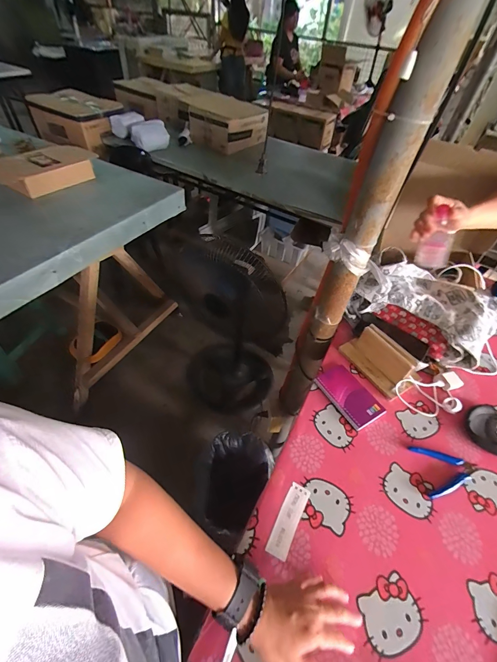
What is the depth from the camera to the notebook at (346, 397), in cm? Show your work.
Edges: (323, 369), (373, 422)
Actual size across the view ≈ 15.3 cm
Apparent size = √((373 - 323)² + (422 - 369)²) = 73 px
Focal length ≈ 290 px
Depth = focal length × actual size / apparent size = 290 × 15.3 / 73 = 60.8 cm
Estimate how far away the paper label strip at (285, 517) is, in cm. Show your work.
Edges: (301, 485), (274, 557)
Actual size across the view ≈ 12.1 cm
Apparent size = √((301 - 274)² + (557 - 485)²) = 77 px
Depth = focal length × actual size / apparent size = 290 × 12.1 / 77 = 45.6 cm
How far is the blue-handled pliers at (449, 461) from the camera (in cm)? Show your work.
Edges: (410, 445), (434, 499)
Actual size across the view ≈ 10.6 cm
Apparent size = √((434 - 410)² + (499 - 445)²) = 59 px
Depth = focal length × actual size / apparent size = 290 × 10.6 / 59 = 52.1 cm
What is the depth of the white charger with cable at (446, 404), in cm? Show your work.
Edges: (394, 390), (463, 384)
Actual size across the view ≈ 14.6 cm
Apparent size = √((463 - 394)² + (390 - 384)²) = 69 px
Depth = focal length × actual size / apparent size = 290 × 14.6 / 69 = 61.4 cm
